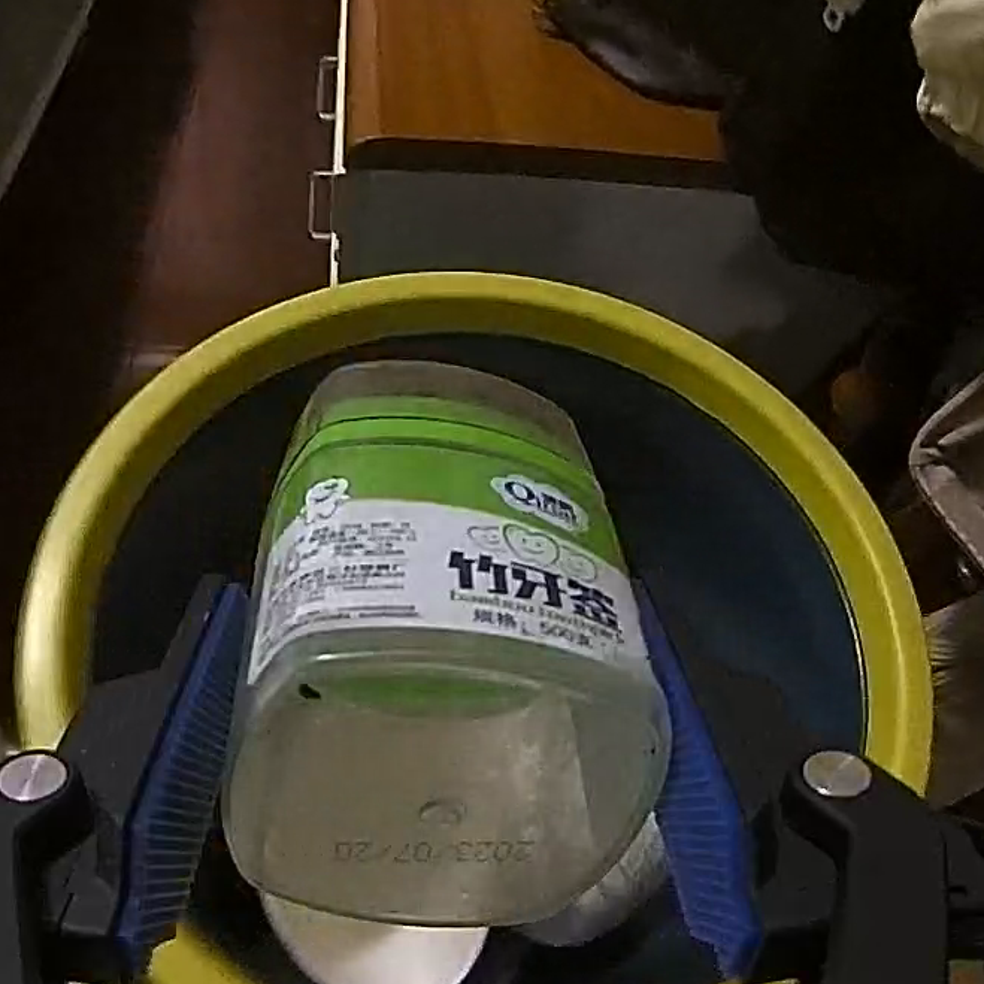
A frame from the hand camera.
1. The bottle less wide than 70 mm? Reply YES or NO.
YES
